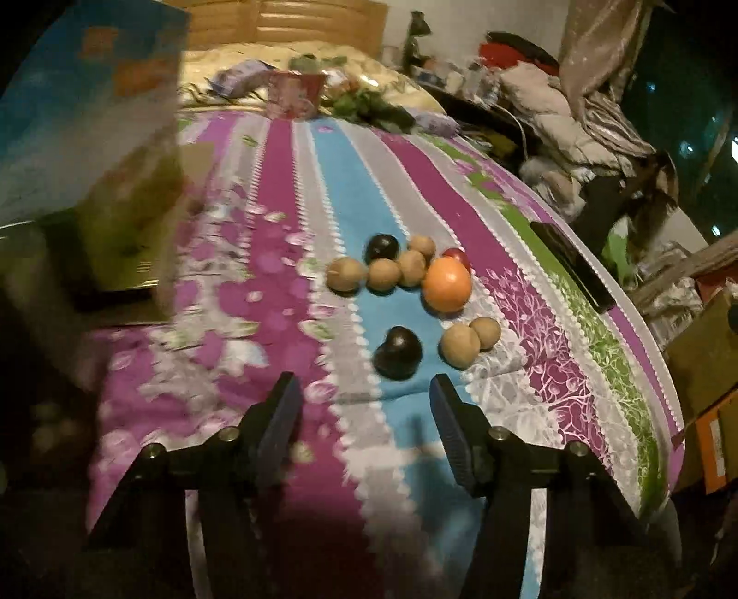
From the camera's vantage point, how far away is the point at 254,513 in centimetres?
8.6

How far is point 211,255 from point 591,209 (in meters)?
1.335

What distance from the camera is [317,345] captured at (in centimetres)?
15.5

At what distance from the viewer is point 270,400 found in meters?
0.096

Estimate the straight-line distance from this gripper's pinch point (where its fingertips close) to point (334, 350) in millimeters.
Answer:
34

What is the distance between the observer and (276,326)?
15.2 centimetres

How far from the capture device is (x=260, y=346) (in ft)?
0.451

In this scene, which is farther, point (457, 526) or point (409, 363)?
point (409, 363)

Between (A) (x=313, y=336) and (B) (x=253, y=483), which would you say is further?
(A) (x=313, y=336)

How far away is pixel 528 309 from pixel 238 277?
0.763 ft

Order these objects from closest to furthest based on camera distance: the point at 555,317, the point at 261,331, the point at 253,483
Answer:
1. the point at 253,483
2. the point at 261,331
3. the point at 555,317

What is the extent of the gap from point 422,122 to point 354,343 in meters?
0.608

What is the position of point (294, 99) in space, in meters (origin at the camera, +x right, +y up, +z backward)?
(-0.136, 0.379, -0.402)

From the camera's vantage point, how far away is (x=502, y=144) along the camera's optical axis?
1.161 meters

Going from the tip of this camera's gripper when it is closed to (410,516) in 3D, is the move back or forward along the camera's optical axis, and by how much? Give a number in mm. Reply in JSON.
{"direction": "back", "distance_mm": 28}

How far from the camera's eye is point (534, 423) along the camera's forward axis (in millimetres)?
149

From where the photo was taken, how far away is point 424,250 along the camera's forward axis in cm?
21.1

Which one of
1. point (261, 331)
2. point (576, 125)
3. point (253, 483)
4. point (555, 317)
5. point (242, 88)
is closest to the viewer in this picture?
point (253, 483)

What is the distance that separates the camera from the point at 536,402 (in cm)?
16.4

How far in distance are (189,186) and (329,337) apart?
16.6 cm

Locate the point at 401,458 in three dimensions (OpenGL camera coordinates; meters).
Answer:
(0.016, -0.075, -0.126)

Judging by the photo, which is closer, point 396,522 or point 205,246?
point 396,522

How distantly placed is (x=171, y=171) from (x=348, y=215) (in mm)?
168

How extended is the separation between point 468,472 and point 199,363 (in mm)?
126

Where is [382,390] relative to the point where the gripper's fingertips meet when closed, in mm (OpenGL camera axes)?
(8, -10, -19)

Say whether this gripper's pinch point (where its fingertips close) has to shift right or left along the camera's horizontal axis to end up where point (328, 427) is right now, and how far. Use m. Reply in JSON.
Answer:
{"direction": "left", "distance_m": 0.020}

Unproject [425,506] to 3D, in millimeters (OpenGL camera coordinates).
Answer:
(26, -93, -107)
